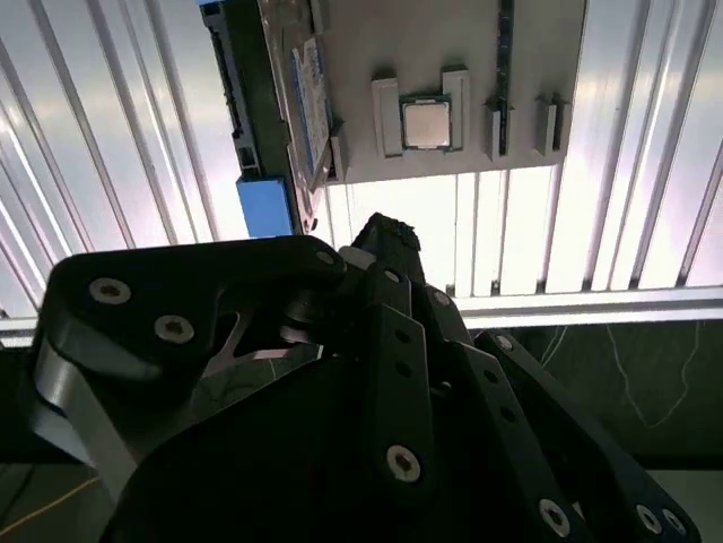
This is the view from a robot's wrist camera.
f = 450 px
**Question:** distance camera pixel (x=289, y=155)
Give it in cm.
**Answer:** 18.8

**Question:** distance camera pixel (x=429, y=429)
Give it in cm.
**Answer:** 7.2

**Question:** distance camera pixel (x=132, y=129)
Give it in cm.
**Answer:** 34.3

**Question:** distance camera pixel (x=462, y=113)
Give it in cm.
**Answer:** 30.9

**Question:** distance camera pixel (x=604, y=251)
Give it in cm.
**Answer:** 37.7

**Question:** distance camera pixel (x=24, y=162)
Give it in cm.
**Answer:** 36.1

